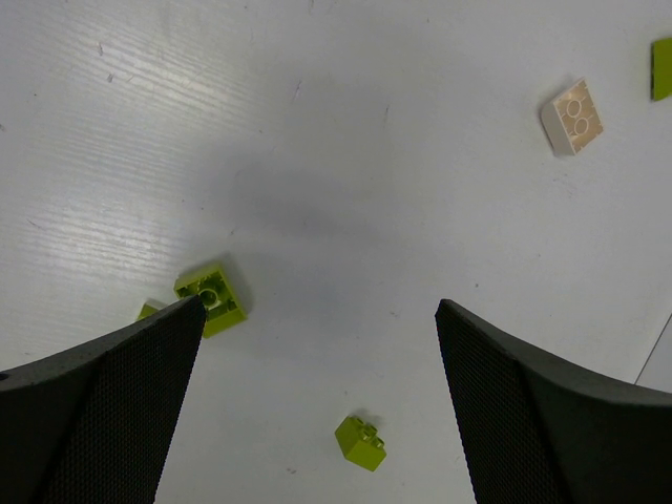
To swap the small lego seen at (570,118) and the yellow-green lego seen at (360,443), which way should someone at the camera slide the yellow-green lego seen at (360,443), left or right?
right
If the right side of the image is trimmed away right up to the gripper, is the small lego seen at (570,118) removed?
yes
